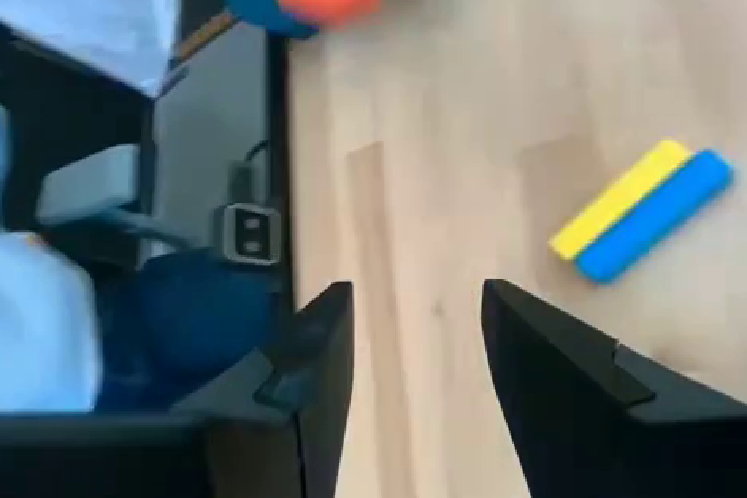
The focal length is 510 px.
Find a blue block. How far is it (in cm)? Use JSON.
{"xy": [703, 176], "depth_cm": 22.0}
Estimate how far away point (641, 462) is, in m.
0.054
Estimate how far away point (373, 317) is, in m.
0.346
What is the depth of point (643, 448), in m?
0.054
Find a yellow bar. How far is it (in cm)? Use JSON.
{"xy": [666, 157], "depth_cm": 23.0}
